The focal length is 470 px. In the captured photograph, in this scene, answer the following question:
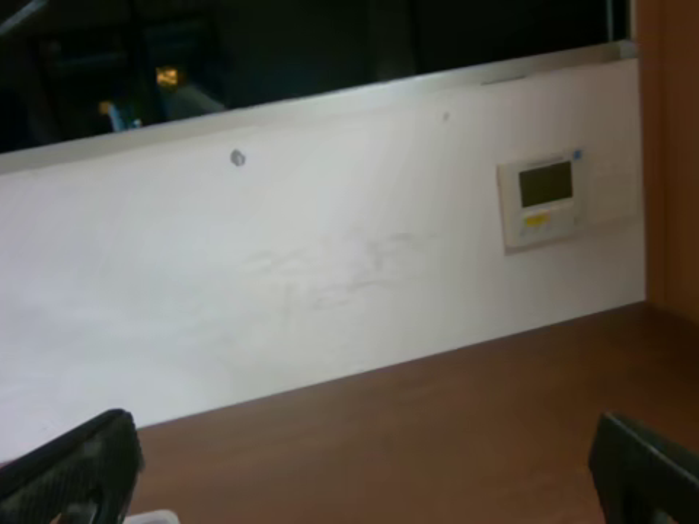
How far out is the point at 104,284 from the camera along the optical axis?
61.3cm

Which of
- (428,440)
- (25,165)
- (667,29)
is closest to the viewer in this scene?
(428,440)

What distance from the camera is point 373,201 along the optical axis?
25.22 inches

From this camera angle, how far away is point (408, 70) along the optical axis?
0.648 m

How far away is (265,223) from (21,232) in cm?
29.6

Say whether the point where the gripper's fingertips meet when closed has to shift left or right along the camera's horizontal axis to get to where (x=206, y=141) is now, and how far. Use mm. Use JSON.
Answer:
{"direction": "left", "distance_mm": 180}

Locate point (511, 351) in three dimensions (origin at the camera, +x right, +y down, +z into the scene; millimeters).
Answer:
(235, 129, 676)

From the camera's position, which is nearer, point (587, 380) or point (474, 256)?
point (587, 380)

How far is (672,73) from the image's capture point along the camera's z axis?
2.071 feet

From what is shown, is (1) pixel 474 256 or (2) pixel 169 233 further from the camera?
(1) pixel 474 256

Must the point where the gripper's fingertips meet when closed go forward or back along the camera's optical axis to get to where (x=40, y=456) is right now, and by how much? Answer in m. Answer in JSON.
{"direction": "back", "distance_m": 0.023}

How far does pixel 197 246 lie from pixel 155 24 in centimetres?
28.4

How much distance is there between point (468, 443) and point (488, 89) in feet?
1.467

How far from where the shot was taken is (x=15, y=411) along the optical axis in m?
0.637

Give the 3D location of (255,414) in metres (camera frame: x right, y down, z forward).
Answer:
(-0.127, 0.207, 0.645)

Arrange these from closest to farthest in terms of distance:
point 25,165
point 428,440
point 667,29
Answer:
point 428,440 < point 25,165 < point 667,29

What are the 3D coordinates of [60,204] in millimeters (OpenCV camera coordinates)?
(-354, -71, 582)

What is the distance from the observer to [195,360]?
2.156 feet

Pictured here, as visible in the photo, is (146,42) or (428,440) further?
(146,42)

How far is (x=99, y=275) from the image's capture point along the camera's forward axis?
0.610 m

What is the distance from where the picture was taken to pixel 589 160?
0.670m

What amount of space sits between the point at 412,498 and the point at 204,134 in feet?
1.556

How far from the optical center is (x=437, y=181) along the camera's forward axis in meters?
0.647

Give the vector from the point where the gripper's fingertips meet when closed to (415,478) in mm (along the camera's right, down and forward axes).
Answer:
(65, 184, 380)

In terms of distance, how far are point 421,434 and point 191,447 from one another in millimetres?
290

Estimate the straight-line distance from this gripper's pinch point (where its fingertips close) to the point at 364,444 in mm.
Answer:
479

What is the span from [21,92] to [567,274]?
0.788 metres
